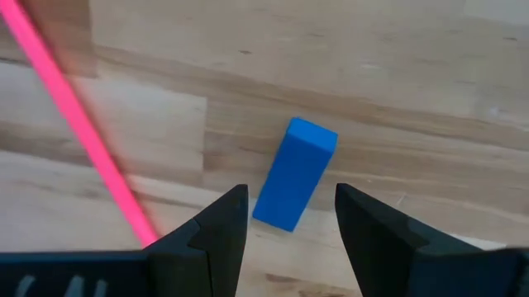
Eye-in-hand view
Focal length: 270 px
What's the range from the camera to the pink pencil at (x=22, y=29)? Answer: approximately 4.2 in
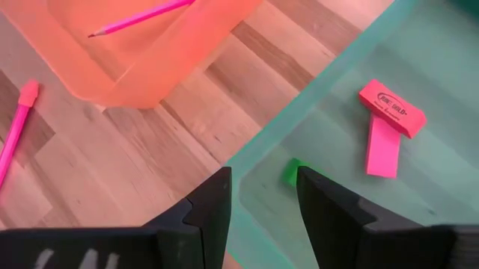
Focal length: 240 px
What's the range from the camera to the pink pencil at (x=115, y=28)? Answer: approximately 8.9 in
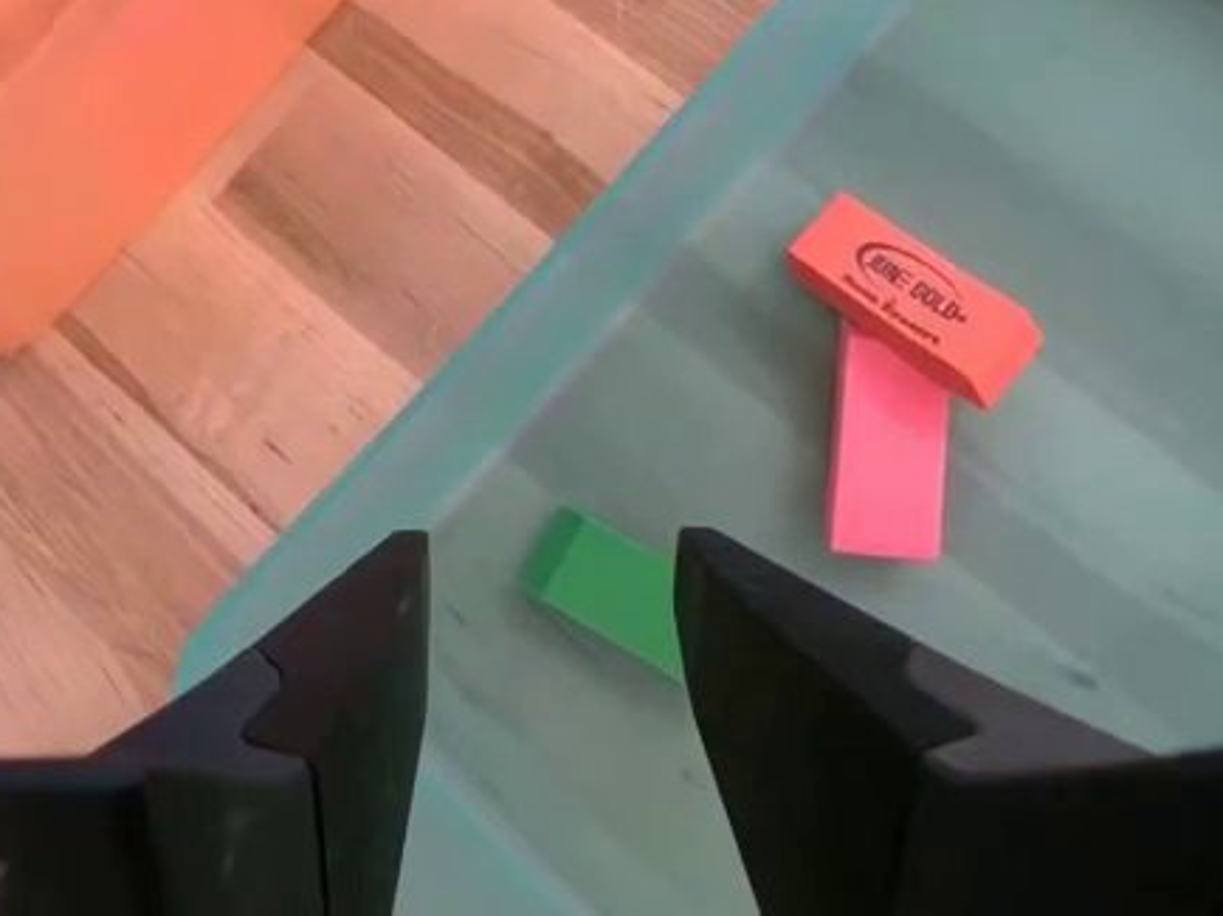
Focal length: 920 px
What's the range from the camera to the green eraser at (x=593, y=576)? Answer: approximately 7.4 in
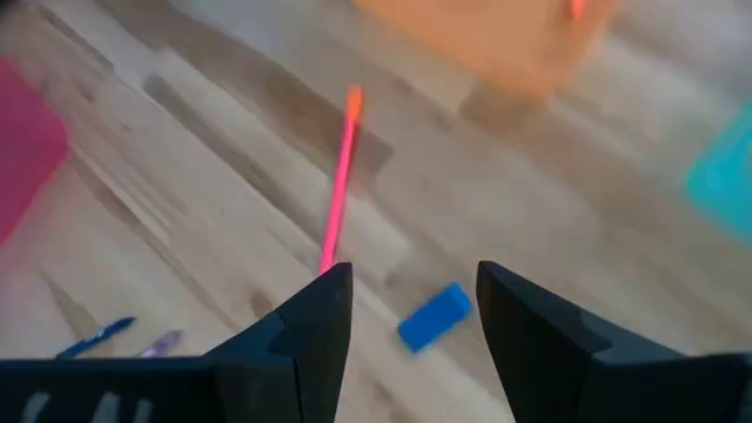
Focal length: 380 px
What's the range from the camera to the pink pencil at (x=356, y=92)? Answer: approximately 10.9 in
